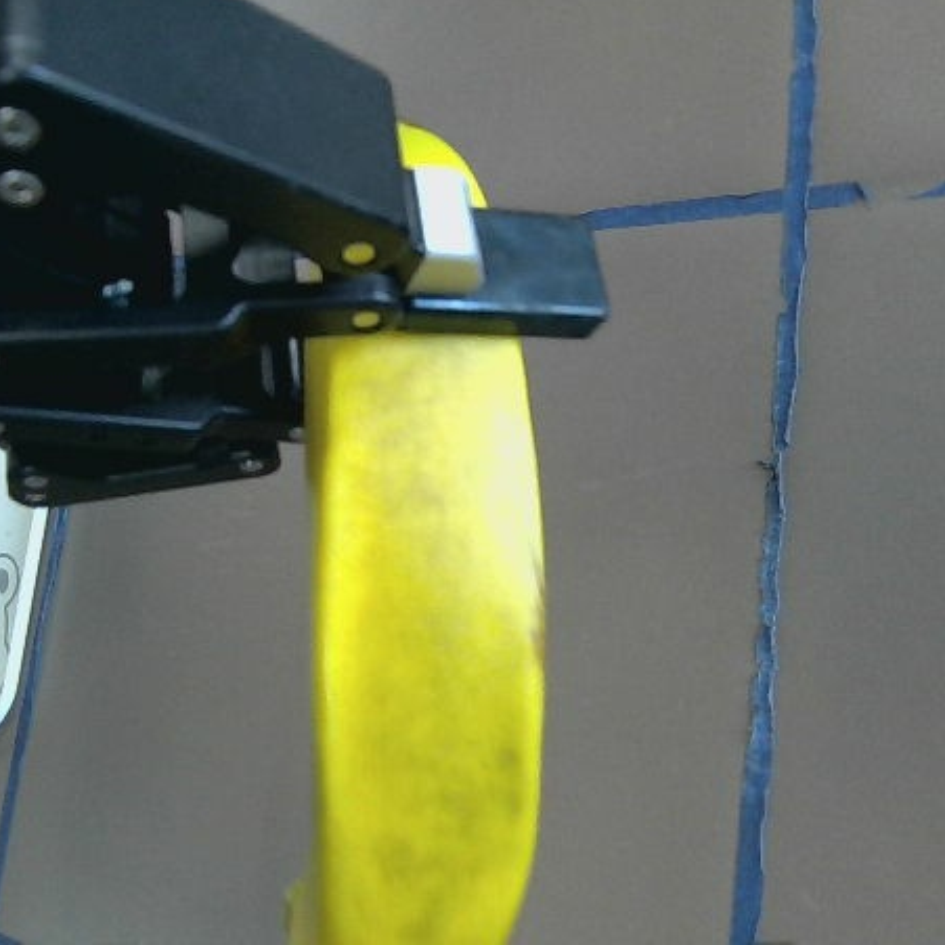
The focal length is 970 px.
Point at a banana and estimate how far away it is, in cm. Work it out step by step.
Pixel: (420, 441)
Opposite edges: (315, 637), (541, 646)
Apparent size = √((541 − 315)² + (646 − 637)²) = 226 px
True size ≈ 3.9 cm
Depth = focal length × true size ÷ apparent size = 970 × 3.9 ÷ 226 = 16.7 cm
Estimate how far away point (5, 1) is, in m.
0.126
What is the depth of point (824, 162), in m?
0.389
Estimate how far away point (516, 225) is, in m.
0.180
